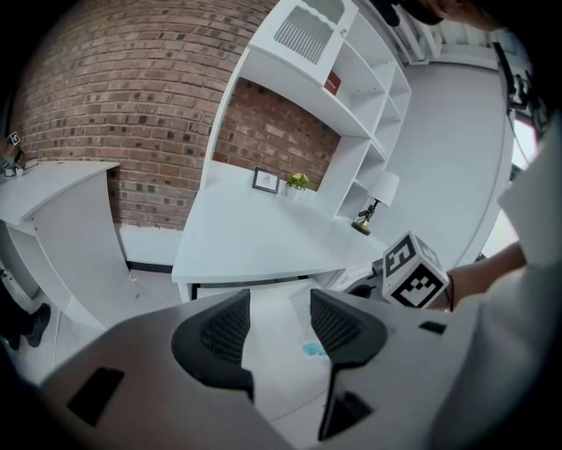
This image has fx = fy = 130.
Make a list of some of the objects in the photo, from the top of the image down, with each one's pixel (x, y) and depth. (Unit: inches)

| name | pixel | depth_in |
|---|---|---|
| small picture frame | [263, 179] | 27.6 |
| potted yellow flower plant | [298, 183] | 28.9 |
| table lamp | [384, 192] | 24.1 |
| white side desk | [232, 233] | 10.7 |

